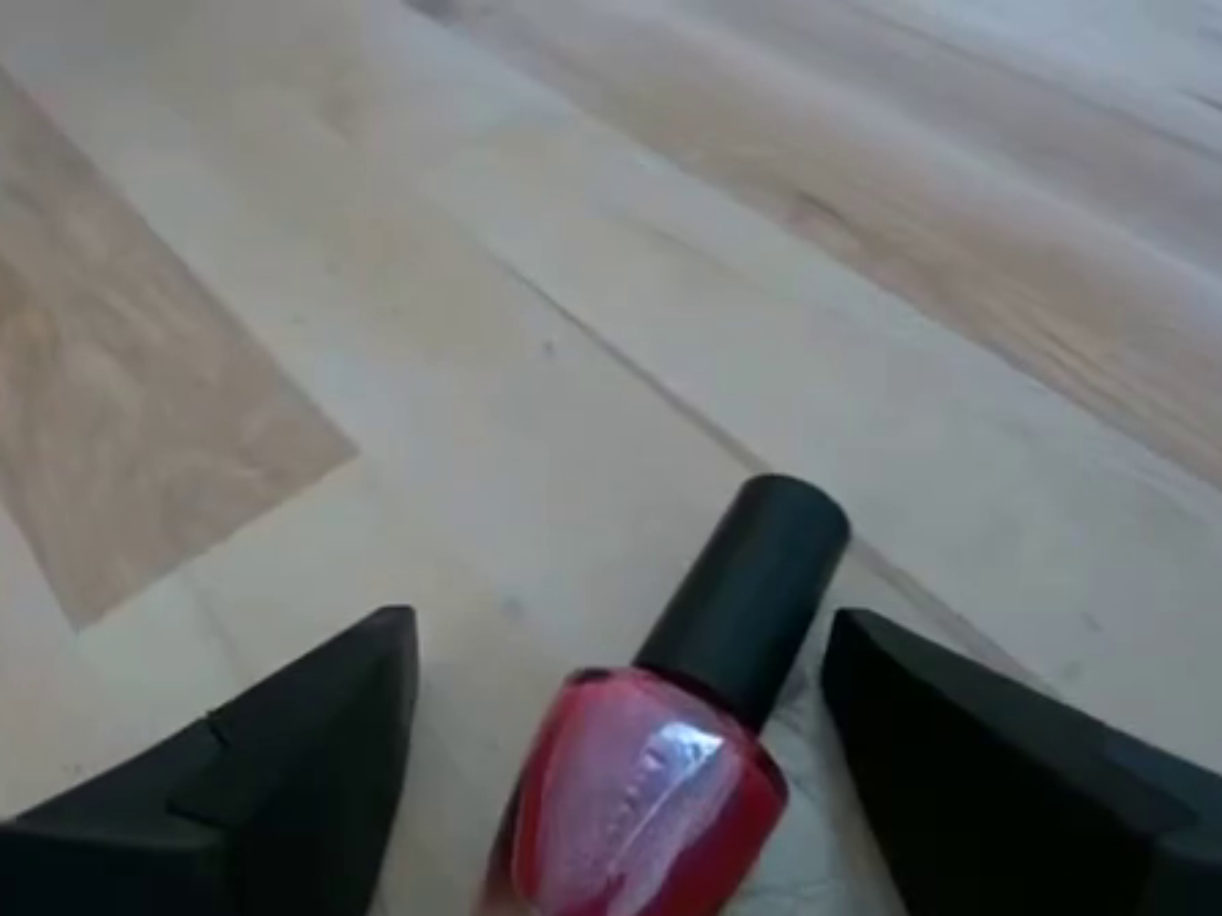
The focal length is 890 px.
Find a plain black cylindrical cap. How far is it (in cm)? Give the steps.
Pixel: (750, 594)
Opposite edges: (698, 560), (810, 622)
Size in the image = √((810 − 698)² + (622 − 560)²) = 128 px
Real size ≈ 1.5 cm
Depth = focal length × real size / size in the image = 890 × 1.5 / 128 = 10.4 cm
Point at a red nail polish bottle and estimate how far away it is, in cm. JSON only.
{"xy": [643, 794], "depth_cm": 8.2}
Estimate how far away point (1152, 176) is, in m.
0.15
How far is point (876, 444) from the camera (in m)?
0.12
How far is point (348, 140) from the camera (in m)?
0.17
